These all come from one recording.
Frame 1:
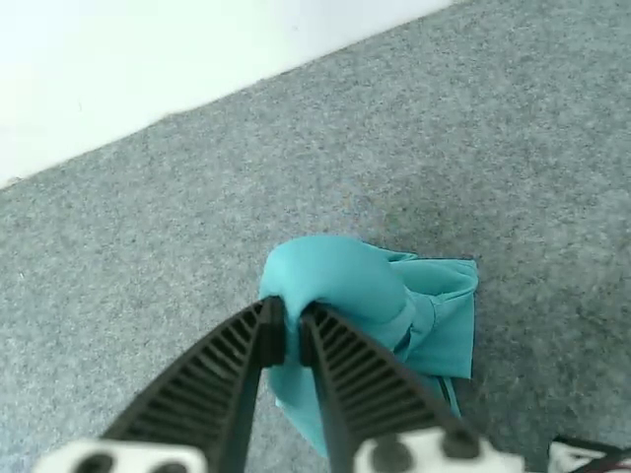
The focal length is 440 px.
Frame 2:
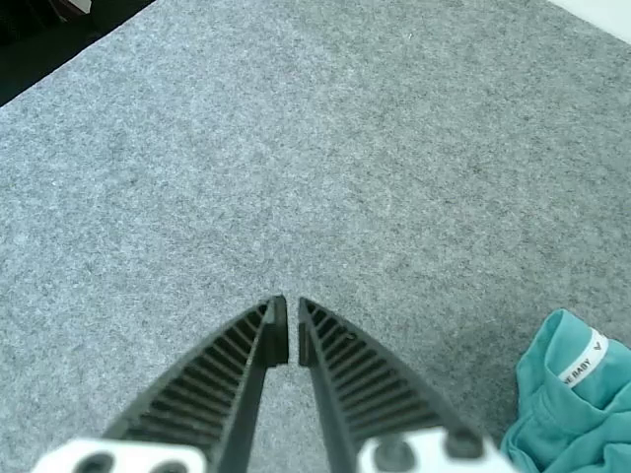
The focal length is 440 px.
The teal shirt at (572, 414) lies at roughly 23.6 centimeters from the camera.
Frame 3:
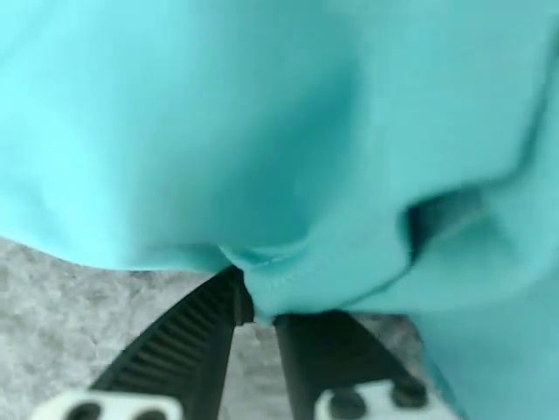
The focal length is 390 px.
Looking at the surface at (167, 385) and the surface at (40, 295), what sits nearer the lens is the surface at (167, 385).
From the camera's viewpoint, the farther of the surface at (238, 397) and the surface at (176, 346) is the surface at (238, 397).
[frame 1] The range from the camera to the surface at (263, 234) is 40.0 centimeters.
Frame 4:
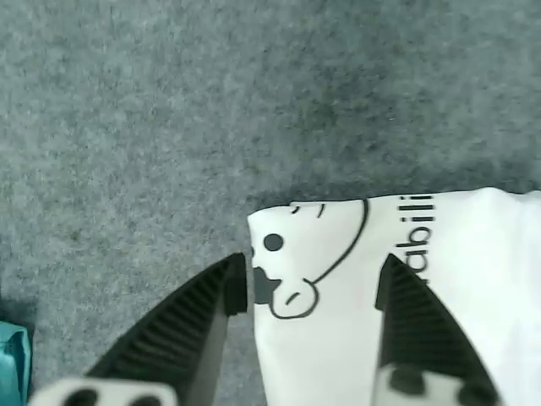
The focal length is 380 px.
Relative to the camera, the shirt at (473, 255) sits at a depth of 21.6 centimeters.
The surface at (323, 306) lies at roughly 21.5 centimeters from the camera.
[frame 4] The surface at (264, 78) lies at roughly 22.3 centimeters from the camera.
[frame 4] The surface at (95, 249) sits 22.7 centimeters from the camera.
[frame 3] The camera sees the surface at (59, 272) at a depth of 12.6 centimeters.
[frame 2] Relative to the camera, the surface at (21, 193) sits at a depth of 32.3 centimeters.
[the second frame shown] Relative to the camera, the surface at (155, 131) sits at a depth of 34.4 centimeters.
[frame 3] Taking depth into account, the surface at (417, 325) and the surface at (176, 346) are 7.5 centimeters apart.
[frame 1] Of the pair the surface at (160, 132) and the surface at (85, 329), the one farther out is the surface at (160, 132).
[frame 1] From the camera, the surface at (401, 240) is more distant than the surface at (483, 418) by 6.0 centimeters.
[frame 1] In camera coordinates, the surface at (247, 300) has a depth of 38.0 centimeters.
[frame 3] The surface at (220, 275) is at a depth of 12.0 centimeters.
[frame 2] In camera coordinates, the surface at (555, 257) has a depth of 30.4 centimeters.
